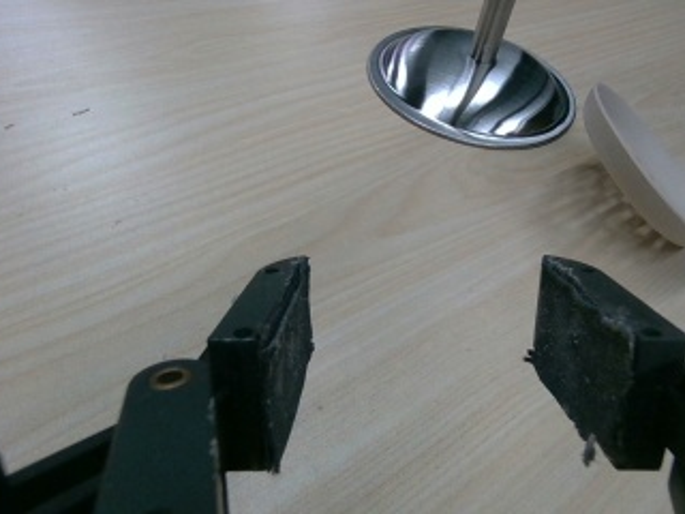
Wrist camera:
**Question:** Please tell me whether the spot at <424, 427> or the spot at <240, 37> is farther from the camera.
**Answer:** The spot at <240, 37>.

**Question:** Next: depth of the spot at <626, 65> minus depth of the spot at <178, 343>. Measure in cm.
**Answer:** About 19.1 centimetres.

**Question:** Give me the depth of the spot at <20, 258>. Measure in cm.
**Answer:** About 20.4 centimetres.

